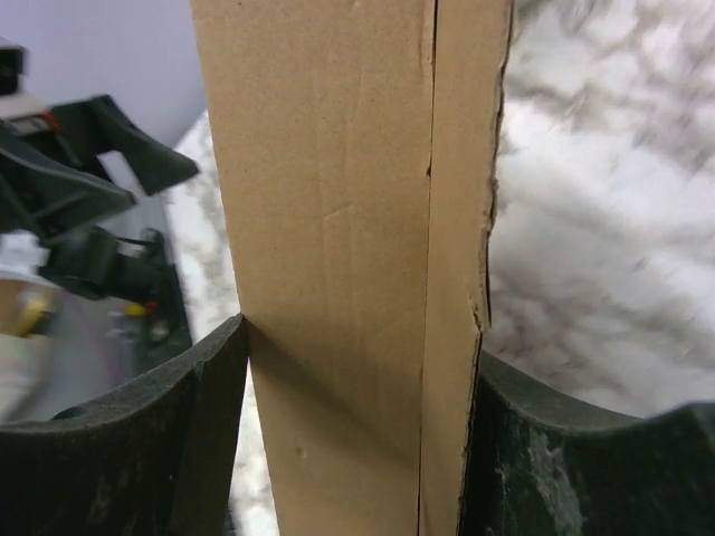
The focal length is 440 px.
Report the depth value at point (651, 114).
Approximately 0.307 m.
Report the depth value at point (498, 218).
Approximately 0.355 m.
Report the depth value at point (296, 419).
Approximately 0.142 m.
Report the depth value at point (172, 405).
Approximately 0.079 m.
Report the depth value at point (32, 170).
Approximately 0.322 m.
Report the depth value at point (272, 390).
Approximately 0.141 m.
